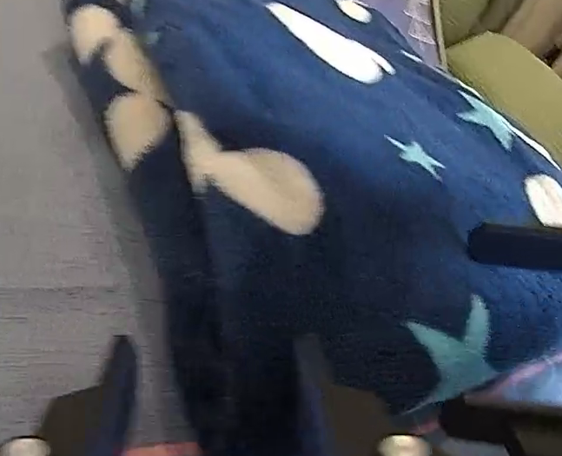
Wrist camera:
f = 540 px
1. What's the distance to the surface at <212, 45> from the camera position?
18.1 centimetres.
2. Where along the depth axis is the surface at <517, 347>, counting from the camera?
19.2 centimetres.
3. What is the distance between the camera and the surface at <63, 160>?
17.9 centimetres.
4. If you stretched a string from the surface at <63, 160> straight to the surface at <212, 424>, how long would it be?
10.7 centimetres.
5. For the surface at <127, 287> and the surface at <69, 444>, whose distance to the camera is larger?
The surface at <127, 287>.
